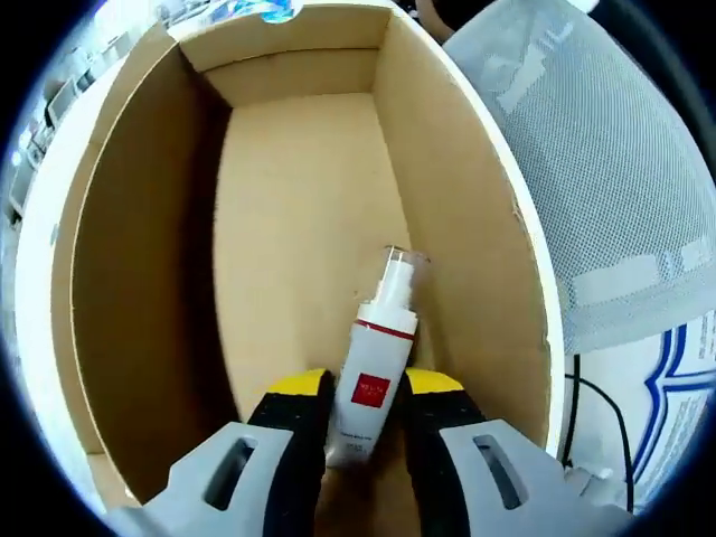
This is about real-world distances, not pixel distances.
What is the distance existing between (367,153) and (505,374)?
15.6 cm

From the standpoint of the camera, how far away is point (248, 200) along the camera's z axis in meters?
0.135

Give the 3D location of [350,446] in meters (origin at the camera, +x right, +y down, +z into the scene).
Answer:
(-0.007, 0.081, 0.083)

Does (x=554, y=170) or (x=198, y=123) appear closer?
(x=198, y=123)

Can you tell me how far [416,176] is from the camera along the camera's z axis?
12.2cm

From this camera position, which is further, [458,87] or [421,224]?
[421,224]

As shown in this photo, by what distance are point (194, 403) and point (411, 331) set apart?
12.3cm

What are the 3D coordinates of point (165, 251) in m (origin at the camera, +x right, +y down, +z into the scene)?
(-0.108, -0.008, 0.092)

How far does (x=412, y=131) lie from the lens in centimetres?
11.5

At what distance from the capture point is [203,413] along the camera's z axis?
0.291 ft

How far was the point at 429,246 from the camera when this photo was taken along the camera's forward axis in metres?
0.123

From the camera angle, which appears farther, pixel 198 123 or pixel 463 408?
pixel 198 123

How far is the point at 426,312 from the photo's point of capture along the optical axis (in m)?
0.134

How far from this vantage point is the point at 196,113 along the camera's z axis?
0.363ft

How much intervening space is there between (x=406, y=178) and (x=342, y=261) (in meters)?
0.063

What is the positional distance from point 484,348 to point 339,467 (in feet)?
0.284

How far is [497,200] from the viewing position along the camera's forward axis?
66 mm
